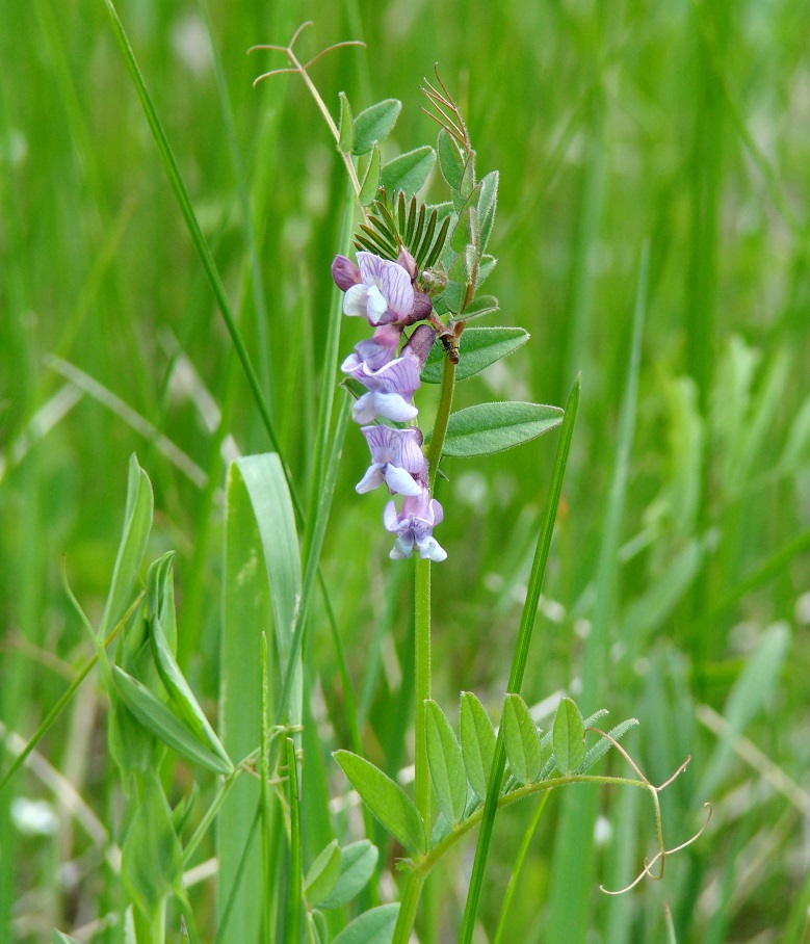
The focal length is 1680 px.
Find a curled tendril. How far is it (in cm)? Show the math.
Position in the image: (314, 90)
Edges: (291, 38), (366, 219)
Span in pixels = √((366 − 291)² + (219 − 38)²) = 196 px
Physical span ≈ 2.6 cm
Distance = focal length × physical span / span in pixels = 1680 × 2.6 / 196 = 22.3 cm
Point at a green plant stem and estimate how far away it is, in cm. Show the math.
Position in the image: (422, 686)
Edges: (422, 557), (428, 834)
Span in pixels = √((428 − 422)² + (834 − 557)²) = 277 px
Physical span ≈ 3.3 cm
Distance = focal length × physical span / span in pixels = 1680 × 3.3 / 277 = 20.0 cm
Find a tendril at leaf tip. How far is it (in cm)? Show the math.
Position in the image: (661, 857)
Edges: (606, 894), (713, 811)
Span in pixels = √((713 − 606)² + (894 − 811)²) = 135 px
Physical span ≈ 1.6 cm
Distance = focal length × physical span / span in pixels = 1680 × 1.6 / 135 = 19.9 cm
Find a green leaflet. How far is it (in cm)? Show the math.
Position in the image: (177, 677)
Edges: (162, 558), (227, 768)
Span in pixels = √((227 − 162)² + (768 − 558)²) = 220 px
Physical span ≈ 2.6 cm
Distance = focal length × physical span / span in pixels = 1680 × 2.6 / 220 = 19.9 cm
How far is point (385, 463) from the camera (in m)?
0.195
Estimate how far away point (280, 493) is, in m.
0.228
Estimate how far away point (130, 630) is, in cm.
20.2
